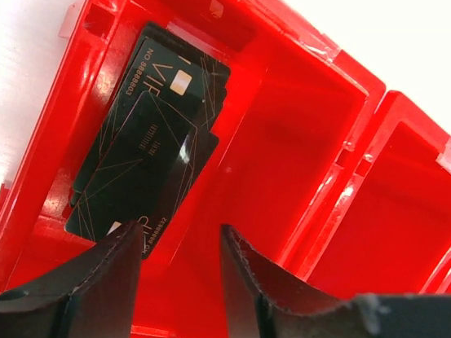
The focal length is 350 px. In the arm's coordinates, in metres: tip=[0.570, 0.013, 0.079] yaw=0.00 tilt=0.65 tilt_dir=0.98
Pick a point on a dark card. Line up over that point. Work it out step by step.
Dark card: at (120, 197)
Spot straight below the gripper: (144, 188)
Gap right in the image ≈ -0.014 m
Gap up in the image ≈ -0.004 m
Image right, in the arm's axes = (cos(yaw), sin(yaw)) = (cos(0.00), sin(0.00)) = (1.000, 0.000)
Image up, in the arm's axes = (-sin(yaw), cos(yaw)) = (0.000, 1.000)
Move = gap right × image right + gap up × image up = -0.014 × (1.000, 0.000) + (-0.004) × (0.000, 1.000) = (-0.014, -0.004) m
Goal = tip + move = (0.570, 0.013) + (-0.014, -0.004) = (0.556, 0.009) m
Distance to move = √((-0.014)² + (-0.004)²) = 0.015 m
Lined up before the move (within 0.02 m)? 0.015 < 0.02, so yes
